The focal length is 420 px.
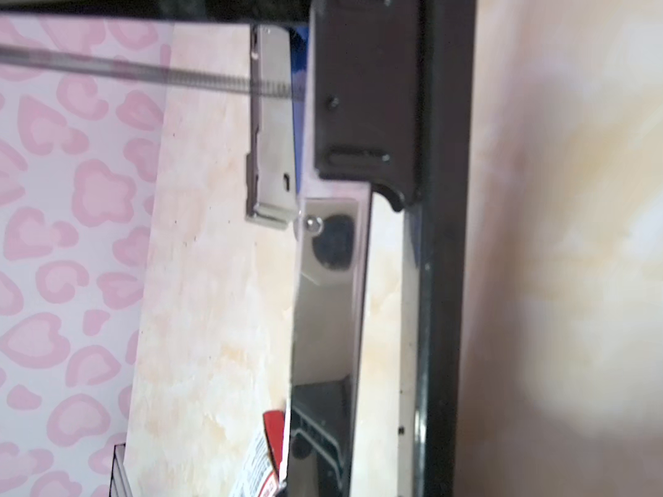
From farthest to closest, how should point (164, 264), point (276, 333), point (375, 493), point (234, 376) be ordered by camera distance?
1. point (164, 264)
2. point (234, 376)
3. point (276, 333)
4. point (375, 493)

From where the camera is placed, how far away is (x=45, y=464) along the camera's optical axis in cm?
67.3

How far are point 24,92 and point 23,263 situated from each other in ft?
0.699

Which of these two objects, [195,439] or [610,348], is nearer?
[610,348]

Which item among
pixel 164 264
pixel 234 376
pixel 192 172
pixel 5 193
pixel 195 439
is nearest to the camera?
pixel 234 376

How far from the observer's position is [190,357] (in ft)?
1.233

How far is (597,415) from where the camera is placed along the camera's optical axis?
75mm

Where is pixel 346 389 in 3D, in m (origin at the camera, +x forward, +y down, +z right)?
(0.082, 0.026, 0.003)

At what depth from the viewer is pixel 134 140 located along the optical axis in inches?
28.88

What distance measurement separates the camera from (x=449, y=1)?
3.06 inches

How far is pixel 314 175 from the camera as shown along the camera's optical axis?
3.24 inches

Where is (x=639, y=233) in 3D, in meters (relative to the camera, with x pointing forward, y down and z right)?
(0.074, -0.003, 0.062)

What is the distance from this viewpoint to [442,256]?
0.254 ft

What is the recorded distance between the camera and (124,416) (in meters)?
0.716

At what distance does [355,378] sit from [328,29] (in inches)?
2.39

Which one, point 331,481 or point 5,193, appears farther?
point 5,193

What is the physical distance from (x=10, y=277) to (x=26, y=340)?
0.082 meters

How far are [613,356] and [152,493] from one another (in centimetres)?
48.4

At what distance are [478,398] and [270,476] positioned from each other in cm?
11.8

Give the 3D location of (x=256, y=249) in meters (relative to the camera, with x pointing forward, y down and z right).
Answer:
(0.271, 0.002, -0.042)

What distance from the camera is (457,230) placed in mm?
77

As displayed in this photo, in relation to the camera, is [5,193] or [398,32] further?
[5,193]

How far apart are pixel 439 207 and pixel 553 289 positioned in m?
0.037
